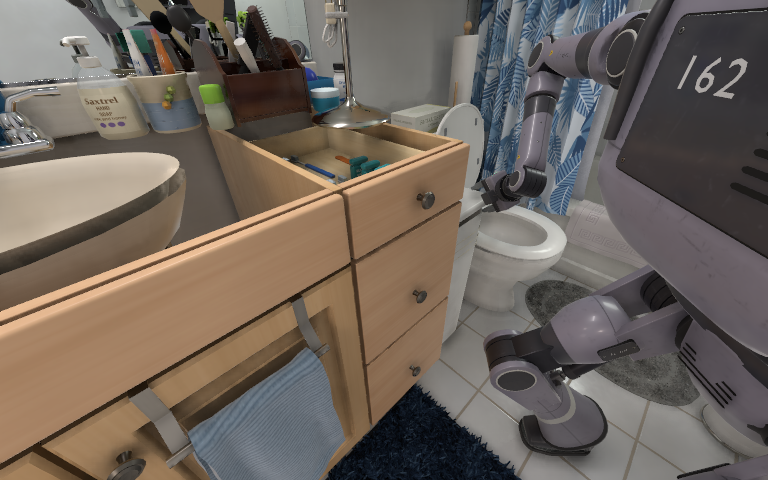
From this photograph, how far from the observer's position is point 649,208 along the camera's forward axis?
0.314 m

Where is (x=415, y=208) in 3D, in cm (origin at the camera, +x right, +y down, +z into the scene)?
(5.7, -5.7, 53.0)

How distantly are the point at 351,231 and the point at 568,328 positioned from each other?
1.583 ft

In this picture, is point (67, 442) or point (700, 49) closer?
point (700, 49)

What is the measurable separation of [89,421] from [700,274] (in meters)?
0.604

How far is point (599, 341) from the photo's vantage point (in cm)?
55.0

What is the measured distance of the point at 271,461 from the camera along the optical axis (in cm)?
44.7

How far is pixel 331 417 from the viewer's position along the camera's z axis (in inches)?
20.69

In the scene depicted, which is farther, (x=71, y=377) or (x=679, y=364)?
(x=679, y=364)

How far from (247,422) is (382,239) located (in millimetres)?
319

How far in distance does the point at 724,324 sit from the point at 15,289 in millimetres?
653

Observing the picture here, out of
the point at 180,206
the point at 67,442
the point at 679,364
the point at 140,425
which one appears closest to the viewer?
the point at 67,442

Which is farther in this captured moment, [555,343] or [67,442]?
[555,343]

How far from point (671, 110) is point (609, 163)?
9.3cm

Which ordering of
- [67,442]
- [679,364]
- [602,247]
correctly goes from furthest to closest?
1. [602,247]
2. [679,364]
3. [67,442]

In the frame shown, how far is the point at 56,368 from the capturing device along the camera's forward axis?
0.834ft

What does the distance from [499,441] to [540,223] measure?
2.531ft

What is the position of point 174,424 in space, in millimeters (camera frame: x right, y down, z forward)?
(-249, 219, 347)

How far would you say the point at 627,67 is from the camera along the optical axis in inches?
12.87

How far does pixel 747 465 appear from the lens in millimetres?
354

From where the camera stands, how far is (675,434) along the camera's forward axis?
0.879 meters

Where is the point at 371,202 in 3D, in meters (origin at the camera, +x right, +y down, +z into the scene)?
(-0.019, -0.057, 0.443)

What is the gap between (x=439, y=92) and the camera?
51.16 inches
